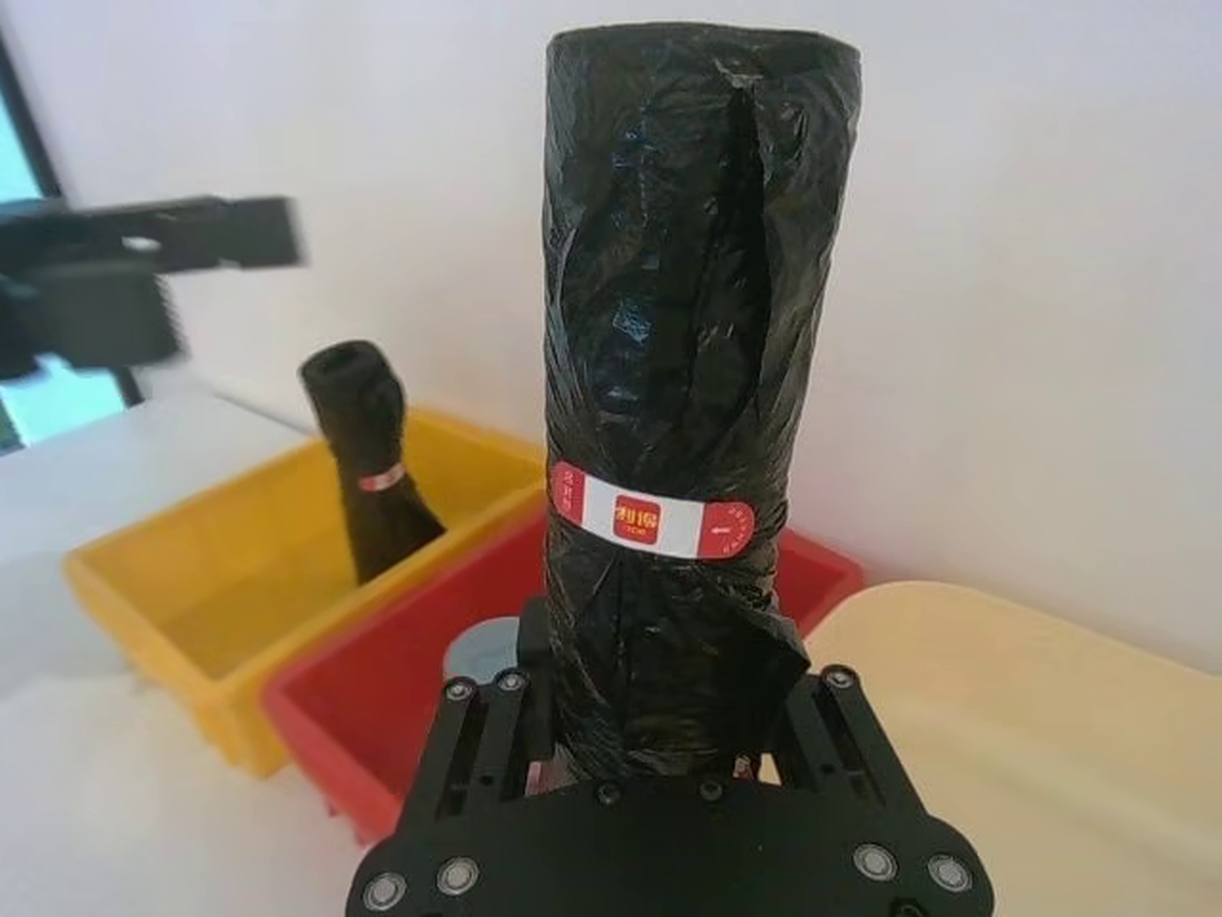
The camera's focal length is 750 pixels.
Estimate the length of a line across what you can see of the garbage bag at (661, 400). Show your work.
Real size ≈ 3.8 cm
Opposite edges: (546, 397), (800, 404)
Size in pixels = √((800 - 546)² + (404 - 397)²) = 254 px
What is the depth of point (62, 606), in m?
0.488
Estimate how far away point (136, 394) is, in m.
0.873
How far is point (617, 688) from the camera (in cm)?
13.3
